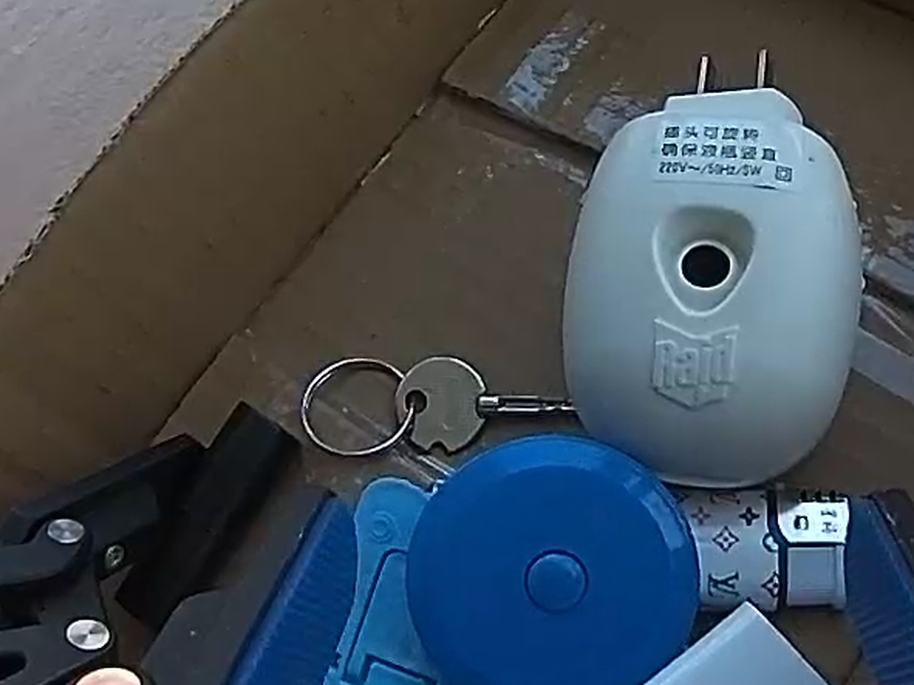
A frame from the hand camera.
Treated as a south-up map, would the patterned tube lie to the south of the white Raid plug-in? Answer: no
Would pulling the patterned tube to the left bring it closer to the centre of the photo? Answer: yes
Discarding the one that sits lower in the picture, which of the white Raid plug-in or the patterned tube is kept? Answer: the white Raid plug-in
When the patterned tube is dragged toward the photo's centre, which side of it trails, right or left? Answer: right
